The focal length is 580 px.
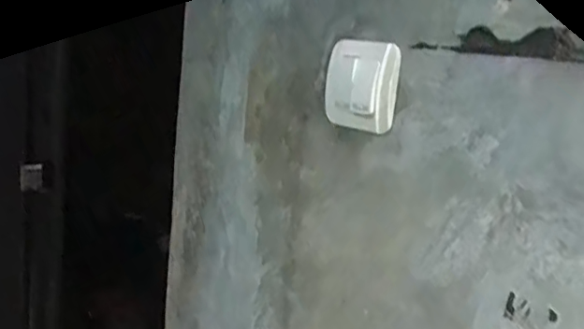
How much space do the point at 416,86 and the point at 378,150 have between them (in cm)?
6.7

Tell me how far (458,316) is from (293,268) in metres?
0.21

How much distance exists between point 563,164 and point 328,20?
0.28 meters

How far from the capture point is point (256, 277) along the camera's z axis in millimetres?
678

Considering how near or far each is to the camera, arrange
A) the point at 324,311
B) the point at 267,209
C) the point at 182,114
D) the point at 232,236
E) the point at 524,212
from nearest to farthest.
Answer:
1. the point at 524,212
2. the point at 324,311
3. the point at 267,209
4. the point at 232,236
5. the point at 182,114

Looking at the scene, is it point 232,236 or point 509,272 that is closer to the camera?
point 509,272

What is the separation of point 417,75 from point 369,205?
0.13 m

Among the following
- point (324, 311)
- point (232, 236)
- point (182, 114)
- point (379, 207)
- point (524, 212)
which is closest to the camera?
point (524, 212)

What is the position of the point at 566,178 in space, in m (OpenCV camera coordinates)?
(0.189, 0.009, 0.396)

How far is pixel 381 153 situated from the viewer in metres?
0.52

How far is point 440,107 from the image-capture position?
0.47m

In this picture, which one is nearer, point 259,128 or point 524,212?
point 524,212

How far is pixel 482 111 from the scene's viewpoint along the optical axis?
445mm

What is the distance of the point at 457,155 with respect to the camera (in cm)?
46.5

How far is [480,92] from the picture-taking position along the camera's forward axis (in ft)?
1.46

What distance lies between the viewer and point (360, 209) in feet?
1.81

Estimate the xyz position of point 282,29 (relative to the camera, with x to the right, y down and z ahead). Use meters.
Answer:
(-0.011, -0.152, 0.648)

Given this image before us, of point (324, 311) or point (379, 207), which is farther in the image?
point (324, 311)

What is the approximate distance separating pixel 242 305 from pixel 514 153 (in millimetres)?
405

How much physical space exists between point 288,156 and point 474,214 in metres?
0.25

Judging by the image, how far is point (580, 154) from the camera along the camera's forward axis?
1.270 feet

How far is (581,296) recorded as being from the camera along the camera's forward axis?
39.0cm

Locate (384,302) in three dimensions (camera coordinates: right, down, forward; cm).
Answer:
(8.5, 12.8, 53.4)
